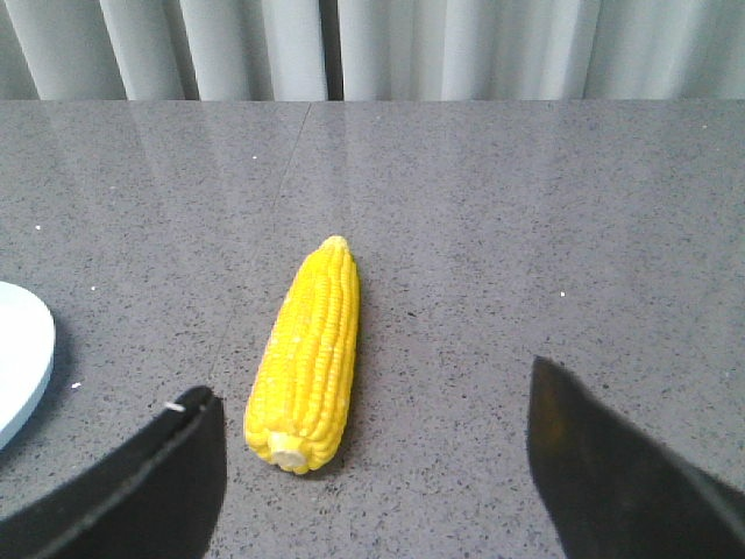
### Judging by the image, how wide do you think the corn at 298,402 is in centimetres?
Approximately 4.8 cm.

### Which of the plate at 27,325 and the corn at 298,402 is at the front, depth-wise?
The closer one is the corn.

